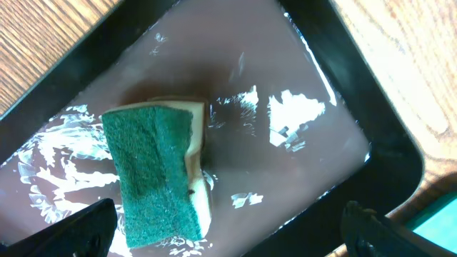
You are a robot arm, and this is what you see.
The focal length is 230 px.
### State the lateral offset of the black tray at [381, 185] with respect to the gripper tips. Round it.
Around 4 inches to the right.

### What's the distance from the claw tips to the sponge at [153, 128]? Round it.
Roughly 2 inches.

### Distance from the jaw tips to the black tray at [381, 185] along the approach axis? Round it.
2 inches in the pointing direction.

